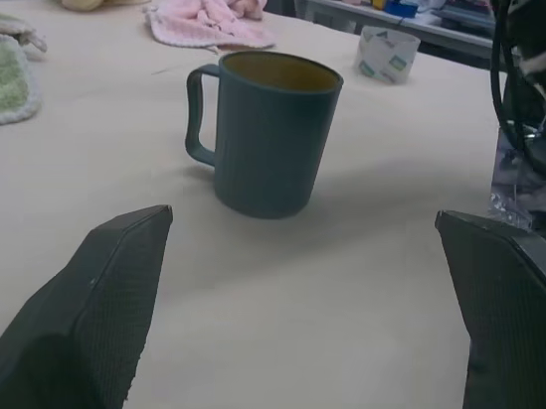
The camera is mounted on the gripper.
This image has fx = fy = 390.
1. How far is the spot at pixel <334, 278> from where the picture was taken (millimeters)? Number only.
225
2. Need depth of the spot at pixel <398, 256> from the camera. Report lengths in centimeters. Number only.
25
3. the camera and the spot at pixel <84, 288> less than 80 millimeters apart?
yes
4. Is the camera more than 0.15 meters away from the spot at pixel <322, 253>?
yes
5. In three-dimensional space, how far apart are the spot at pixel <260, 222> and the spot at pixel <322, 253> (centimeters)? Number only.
5
